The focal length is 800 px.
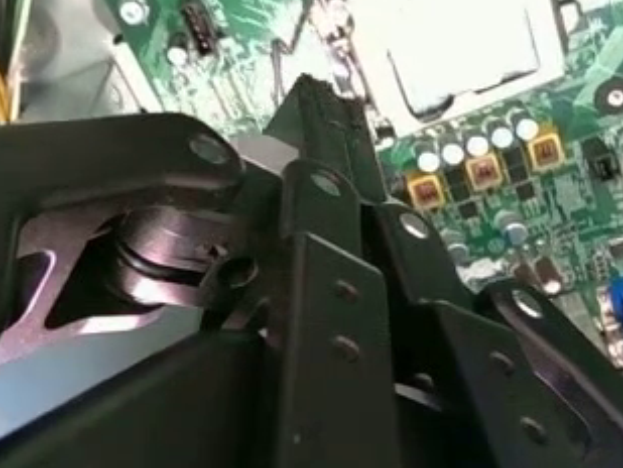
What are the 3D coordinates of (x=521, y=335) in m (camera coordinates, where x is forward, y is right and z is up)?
(0.117, 0.030, -0.014)

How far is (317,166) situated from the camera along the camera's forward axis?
0.126 m

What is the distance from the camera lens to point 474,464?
84 millimetres

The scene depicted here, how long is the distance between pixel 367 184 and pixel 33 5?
0.136 metres

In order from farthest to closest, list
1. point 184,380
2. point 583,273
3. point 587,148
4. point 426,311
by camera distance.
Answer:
1. point 583,273
2. point 587,148
3. point 426,311
4. point 184,380

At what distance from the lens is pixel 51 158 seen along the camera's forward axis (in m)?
0.094

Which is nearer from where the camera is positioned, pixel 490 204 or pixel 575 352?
pixel 575 352

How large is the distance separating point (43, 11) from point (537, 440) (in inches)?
7.50

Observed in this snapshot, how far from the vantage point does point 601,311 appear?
0.281 meters

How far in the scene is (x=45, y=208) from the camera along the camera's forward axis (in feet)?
0.290

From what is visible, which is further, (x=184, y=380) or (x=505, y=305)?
(x=505, y=305)

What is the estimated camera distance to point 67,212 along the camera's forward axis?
92 mm

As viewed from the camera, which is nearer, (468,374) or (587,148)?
(468,374)

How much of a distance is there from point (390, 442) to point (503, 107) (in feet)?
0.580

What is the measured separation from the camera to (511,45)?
0.723ft

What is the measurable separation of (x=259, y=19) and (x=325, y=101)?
72 millimetres

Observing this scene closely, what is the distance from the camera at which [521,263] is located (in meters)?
0.270

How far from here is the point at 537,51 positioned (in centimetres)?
22.2

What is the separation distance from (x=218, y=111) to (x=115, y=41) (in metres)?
0.037

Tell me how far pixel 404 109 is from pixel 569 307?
9.5cm

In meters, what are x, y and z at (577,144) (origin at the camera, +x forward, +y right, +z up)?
(0.246, 0.080, 0.028)

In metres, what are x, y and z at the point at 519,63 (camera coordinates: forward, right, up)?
(0.224, 0.058, 0.048)

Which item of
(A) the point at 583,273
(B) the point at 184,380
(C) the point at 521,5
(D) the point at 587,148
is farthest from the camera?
(A) the point at 583,273
